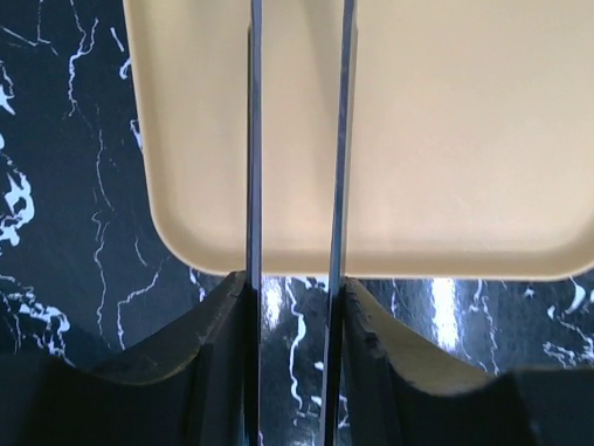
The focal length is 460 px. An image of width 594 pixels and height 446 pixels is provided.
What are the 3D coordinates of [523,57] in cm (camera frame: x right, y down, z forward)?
(9.6, -7.0, 19.2)

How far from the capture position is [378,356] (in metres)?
0.084

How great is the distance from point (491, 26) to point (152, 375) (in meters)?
0.193

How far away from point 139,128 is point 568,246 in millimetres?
213

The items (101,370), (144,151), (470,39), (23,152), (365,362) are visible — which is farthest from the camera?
(23,152)

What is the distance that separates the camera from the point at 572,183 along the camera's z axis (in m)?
0.204

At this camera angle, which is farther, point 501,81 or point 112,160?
point 112,160

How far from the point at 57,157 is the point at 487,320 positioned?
237 mm

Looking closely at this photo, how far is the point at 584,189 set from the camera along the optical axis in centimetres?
20.4

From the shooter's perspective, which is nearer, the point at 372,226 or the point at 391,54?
the point at 391,54

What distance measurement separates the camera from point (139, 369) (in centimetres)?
7.2

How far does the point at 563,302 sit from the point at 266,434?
182 millimetres

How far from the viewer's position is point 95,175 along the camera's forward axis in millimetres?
237

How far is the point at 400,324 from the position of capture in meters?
0.100

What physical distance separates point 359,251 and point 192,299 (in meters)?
0.096

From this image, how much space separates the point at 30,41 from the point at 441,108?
0.647ft

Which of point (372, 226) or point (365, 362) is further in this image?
point (372, 226)

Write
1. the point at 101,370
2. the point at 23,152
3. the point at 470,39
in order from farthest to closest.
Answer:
the point at 23,152 > the point at 470,39 > the point at 101,370

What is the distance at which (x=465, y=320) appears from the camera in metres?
0.234

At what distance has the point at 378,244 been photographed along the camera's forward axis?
0.224 m

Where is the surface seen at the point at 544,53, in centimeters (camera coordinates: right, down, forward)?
(10.5, -7.2, 19.1)

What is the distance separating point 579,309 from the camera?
22.5 centimetres

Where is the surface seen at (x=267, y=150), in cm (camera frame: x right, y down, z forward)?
(-1.4, -3.5, 21.9)
